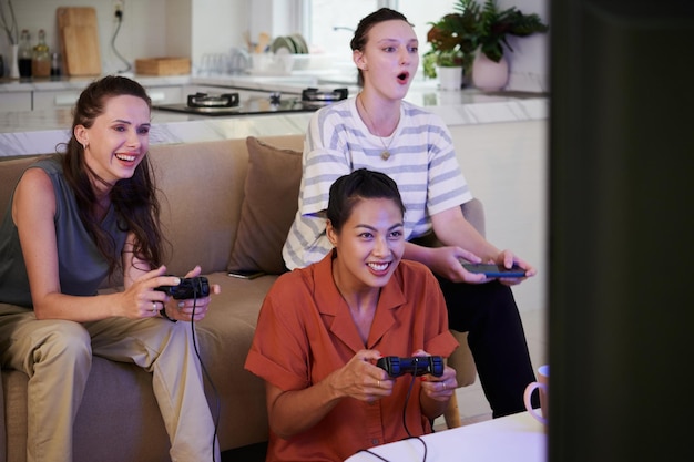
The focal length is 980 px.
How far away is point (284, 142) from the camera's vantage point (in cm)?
302

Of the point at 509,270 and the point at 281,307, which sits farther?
the point at 509,270

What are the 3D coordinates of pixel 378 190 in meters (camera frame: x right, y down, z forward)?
(0.06, -0.08, 1.94)

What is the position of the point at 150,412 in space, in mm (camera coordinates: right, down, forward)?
(-441, 408, 2191)

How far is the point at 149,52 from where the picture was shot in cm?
609

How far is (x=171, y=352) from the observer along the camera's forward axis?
213 centimetres

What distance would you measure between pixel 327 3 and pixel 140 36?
1.23 meters

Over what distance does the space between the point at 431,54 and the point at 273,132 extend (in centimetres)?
153

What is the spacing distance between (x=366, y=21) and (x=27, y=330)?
1197mm

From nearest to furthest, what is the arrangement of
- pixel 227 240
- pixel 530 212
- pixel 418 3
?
pixel 227 240 < pixel 530 212 < pixel 418 3

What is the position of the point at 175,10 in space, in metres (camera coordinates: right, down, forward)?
(-1.05, -1.35, 5.99)

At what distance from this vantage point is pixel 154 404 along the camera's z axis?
86.4 inches

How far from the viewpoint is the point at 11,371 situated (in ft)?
6.76

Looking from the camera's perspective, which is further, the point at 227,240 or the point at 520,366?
the point at 227,240

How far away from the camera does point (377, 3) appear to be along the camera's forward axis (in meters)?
5.32

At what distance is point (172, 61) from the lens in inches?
222

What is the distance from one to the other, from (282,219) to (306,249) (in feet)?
1.10

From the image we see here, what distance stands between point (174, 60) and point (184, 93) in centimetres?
20

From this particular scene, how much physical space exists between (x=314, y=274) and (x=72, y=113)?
788 millimetres

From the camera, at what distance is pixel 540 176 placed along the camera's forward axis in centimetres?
399

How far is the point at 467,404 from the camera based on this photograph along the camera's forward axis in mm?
3062

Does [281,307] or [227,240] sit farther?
[227,240]

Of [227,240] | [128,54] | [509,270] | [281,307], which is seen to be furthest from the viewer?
[128,54]
